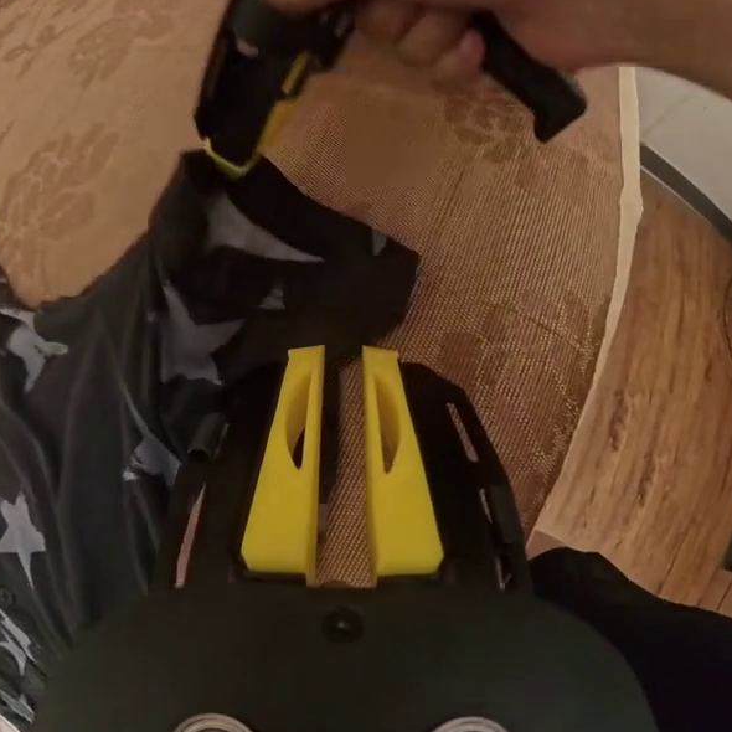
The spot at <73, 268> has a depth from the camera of 224mm.
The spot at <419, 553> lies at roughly 65mm from the camera.
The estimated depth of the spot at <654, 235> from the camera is 851mm.
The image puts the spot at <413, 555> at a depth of 65mm.
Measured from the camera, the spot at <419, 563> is 63mm away.
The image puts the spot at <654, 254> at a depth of 849mm.
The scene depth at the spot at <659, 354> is 847mm.
